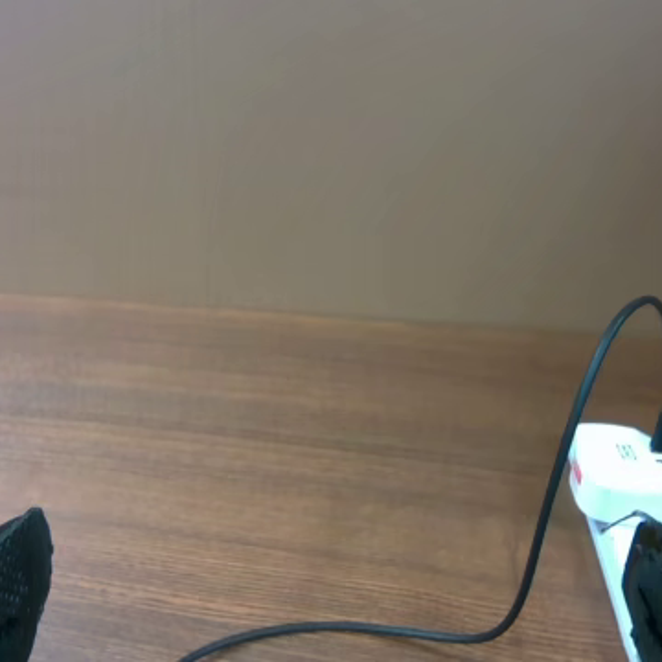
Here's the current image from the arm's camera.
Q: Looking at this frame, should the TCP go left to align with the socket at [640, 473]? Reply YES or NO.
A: NO
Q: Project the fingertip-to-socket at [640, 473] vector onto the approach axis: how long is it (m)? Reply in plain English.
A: The fingertips would draw level with the socket at [640, 473] after a forward move of 0.195 metres.
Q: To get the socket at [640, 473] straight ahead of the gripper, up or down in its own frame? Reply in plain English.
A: To aim directly at the socket at [640, 473], the end effector must shift, in its own frame, down.
